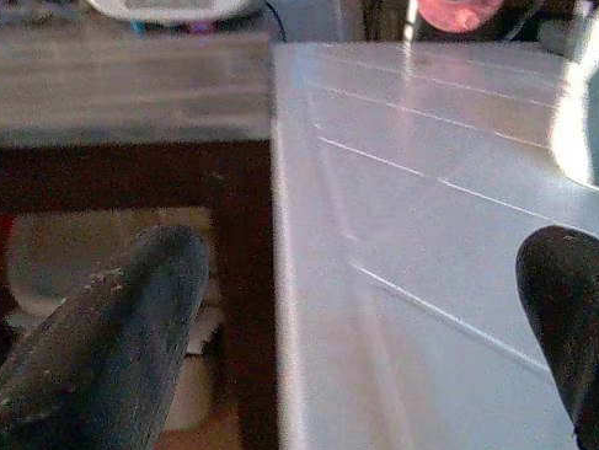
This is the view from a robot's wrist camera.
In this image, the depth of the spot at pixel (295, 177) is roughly 0.299 m.
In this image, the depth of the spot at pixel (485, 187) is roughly 0.287 m.
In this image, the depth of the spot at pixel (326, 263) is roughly 0.225 m.
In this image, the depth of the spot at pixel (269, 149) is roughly 0.409 m.
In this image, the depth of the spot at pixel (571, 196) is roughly 0.278 m.
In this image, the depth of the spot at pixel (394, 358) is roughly 0.176 m.
